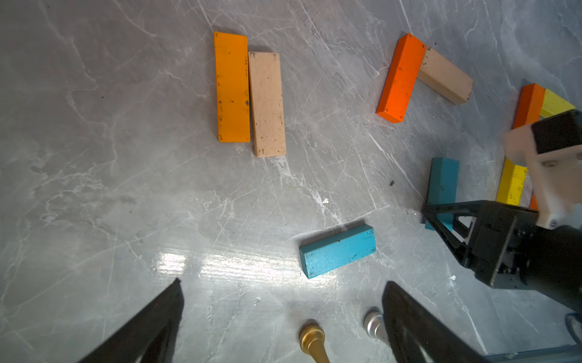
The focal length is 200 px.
- the orange-yellow block at (231,49) grip opening: 1.1 in
- gripper opening for the orange block at (409,53): 1.3 in
- the tan plank at (269,145) aperture needed: 1.1 in
- depth to the orange block at (409,53): 9.1 in
- the orange-yellow block at (231,49) z-depth: 7.0 in
- the tan plank at (269,145) depth: 7.6 in
- Distance (the orange-yellow block at (231,49), the tan plank at (269,145)): 3.3 in
